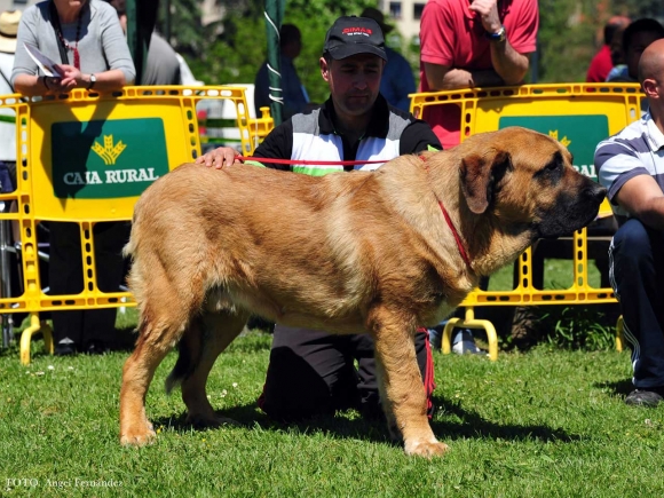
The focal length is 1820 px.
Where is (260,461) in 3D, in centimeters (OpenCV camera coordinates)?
(-34, 100, 858)

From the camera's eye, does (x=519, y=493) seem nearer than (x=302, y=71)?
Yes

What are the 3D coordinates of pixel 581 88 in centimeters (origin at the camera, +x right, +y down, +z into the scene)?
(184, -119, 1349)

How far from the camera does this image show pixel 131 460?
28.2 feet

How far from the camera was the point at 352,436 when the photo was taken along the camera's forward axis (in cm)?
966

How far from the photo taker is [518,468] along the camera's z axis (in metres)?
8.27

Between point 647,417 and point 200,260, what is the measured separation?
2.75m

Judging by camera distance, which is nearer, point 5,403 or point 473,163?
point 473,163

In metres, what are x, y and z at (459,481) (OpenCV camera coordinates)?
(0.56, 1.01, 7.95)

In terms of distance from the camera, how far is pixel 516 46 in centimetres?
1356

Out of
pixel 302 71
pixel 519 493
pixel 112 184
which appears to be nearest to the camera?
pixel 519 493

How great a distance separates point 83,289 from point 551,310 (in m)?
3.84

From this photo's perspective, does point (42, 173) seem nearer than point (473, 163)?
No

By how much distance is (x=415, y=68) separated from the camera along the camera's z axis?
7238 cm

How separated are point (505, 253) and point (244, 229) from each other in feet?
4.33

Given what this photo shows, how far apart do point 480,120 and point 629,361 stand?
2071 mm

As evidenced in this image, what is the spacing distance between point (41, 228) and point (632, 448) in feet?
28.2

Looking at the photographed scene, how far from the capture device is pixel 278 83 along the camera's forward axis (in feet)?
46.8

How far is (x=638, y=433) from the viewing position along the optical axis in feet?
31.4

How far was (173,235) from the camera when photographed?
9154 millimetres

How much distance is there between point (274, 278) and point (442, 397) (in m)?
2.39

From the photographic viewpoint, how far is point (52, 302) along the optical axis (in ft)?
45.8

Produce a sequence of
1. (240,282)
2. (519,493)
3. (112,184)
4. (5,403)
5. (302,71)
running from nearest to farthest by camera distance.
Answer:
(519,493) < (240,282) < (5,403) < (112,184) < (302,71)
